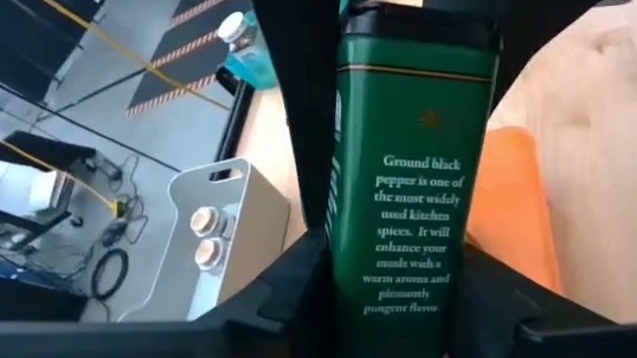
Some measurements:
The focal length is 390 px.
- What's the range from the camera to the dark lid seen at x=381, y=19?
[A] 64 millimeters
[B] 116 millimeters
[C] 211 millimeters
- [A]
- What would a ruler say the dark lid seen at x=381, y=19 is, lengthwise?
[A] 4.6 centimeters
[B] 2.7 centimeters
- [B]
